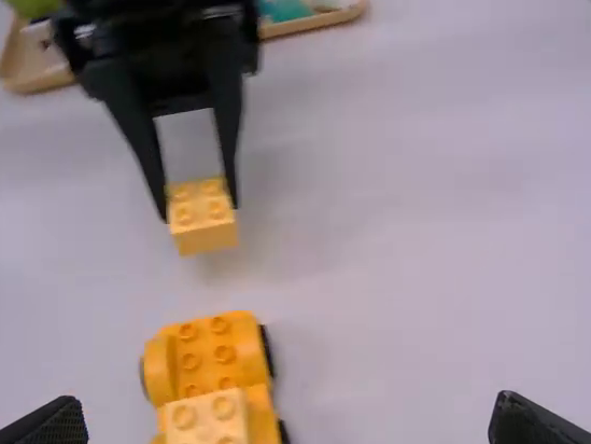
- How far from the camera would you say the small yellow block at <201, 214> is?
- 0.215 m
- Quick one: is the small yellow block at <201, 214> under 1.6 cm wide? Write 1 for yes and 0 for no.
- 0
